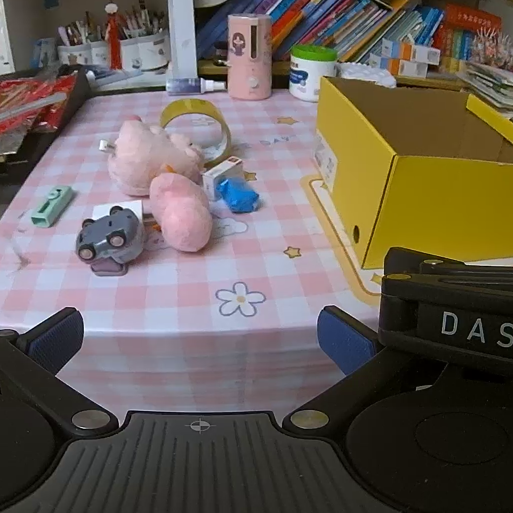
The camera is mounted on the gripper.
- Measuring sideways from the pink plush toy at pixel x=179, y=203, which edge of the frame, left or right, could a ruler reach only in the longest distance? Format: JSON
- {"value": "right"}
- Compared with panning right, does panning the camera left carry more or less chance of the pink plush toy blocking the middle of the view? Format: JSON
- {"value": "more"}
